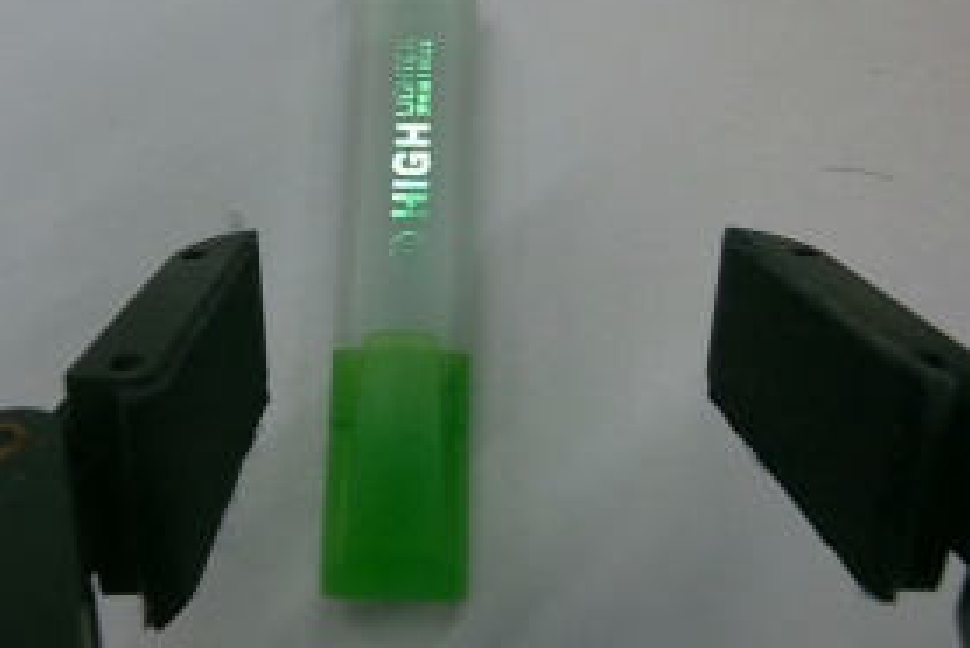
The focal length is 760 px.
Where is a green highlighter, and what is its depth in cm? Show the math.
Location: (411, 267)
Edges: (342, 277), (472, 280)
Size in pixels = √((472 - 342)² + (280 - 277)²) = 130 px
True size ≈ 2.5 cm
Depth = focal length × true size / size in pixels = 760 × 2.5 / 130 = 14.6 cm
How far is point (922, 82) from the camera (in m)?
0.162
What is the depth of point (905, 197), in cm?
15.3
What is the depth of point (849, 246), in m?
0.150
